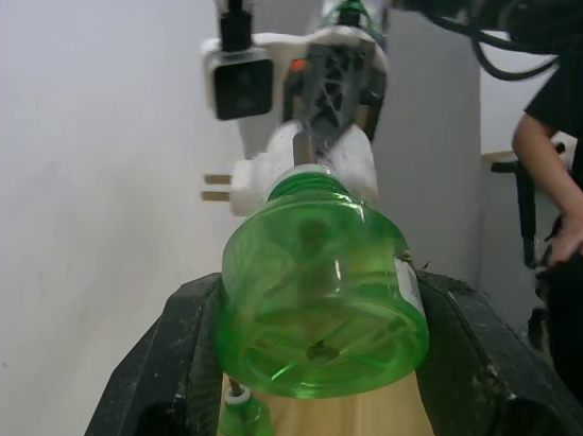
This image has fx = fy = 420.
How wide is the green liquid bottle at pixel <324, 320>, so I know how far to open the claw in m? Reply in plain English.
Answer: That'd be about 0.036 meters.
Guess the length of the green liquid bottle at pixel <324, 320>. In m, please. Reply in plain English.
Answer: 0.052 meters end to end.
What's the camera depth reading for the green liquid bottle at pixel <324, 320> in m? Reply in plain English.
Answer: 0.074 meters.
